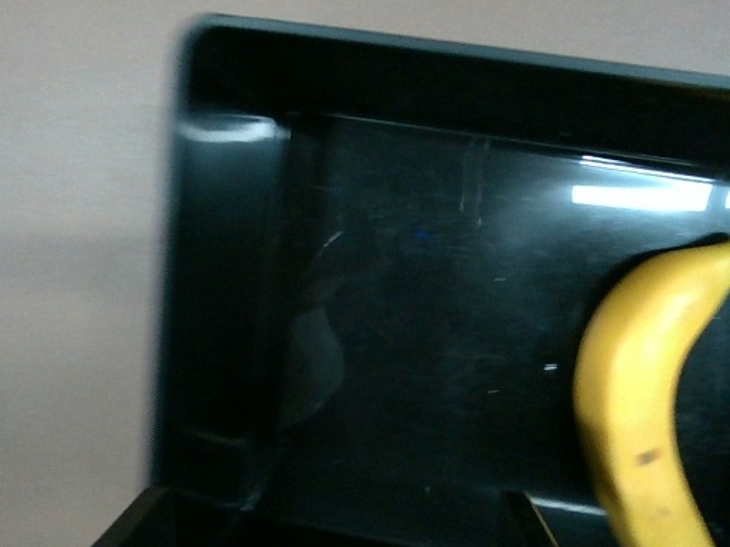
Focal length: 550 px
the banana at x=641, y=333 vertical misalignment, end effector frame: up 4.7 cm
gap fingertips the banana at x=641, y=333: 15.3 cm
